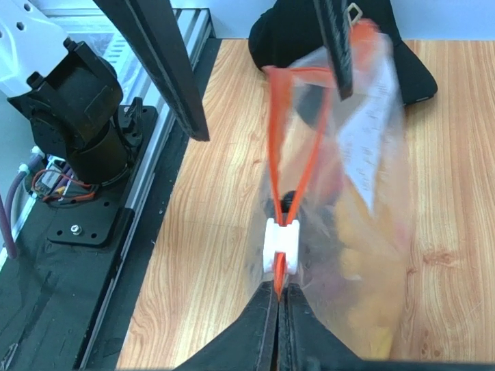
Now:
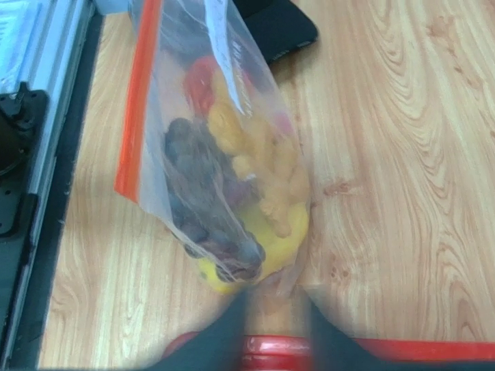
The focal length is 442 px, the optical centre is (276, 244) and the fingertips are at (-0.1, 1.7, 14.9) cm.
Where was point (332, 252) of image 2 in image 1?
[425, 326]
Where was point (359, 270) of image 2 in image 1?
[453, 352]
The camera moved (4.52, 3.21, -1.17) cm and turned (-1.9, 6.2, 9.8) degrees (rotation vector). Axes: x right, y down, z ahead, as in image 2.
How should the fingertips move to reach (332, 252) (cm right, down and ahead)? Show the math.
Match in image 1: (425, 326)
Lens distortion: small
Corrected for the turn = (425, 326) rotated by (1.9, -6.2, -9.8) degrees = (383, 287)
Shift in x = 383 − 332 = 51 px
Pixels from centre = 383 − 276 = 107 px
Depth = (focal length × move right − pixels from centre × move ahead) / shift = (442 × 4.52 − 107 × (-1.17)) / 51 = (1997.84 − (-125.19)) / 51 = 2123.03 / 51 = 41.6 cm
Right of the camera = (x − centre x) × depth / focal length = (332 − 276) × 41.6 / 442 = 5.3 cm
Down from the camera = (y − centre y) × depth / focal length = (252 − 244) × 41.6 / 442 = 0.8 cm
From the fingertips = (right, down, depth) − fingertips = (5.3, 0.8, 41.6) − (-0.1, 1.7, 14.9) = (5.4, -0.9, 26.7) cm
Between the fingers? no
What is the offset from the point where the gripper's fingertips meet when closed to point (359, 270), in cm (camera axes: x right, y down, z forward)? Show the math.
Match in image 1: (453, 352)
Lens distortion: small
Corrected for the turn = (453, 352) rotated by (1.9, -6.2, -9.8) degrees = (413, 307)
Shift in x = 413 − 359 = 54 px
Pixels from centre = 413 − 276 = 137 px
Depth = (focal length × move right − pixels from centre × move ahead) / shift = (442 × 4.52 − 137 × (-1.17)) / 54 = (1997.84 − (-160.29)) / 54 = 2158.13 / 54 = 40.0 cm
Right of the camera = (x − centre x) × depth / focal length = (359 − 276) × 40.0 / 442 = 7.5 cm
Down from the camera = (y − centre y) × depth / focal length = (270 − 244) × 40.0 / 442 = 2.4 cm
From the fingertips = (right, down, depth) − fingertips = (7.5, 2.4, 40.0) − (-0.1, 1.7, 14.9) = (7.6, 0.7, 25.1) cm
Between the fingers? no
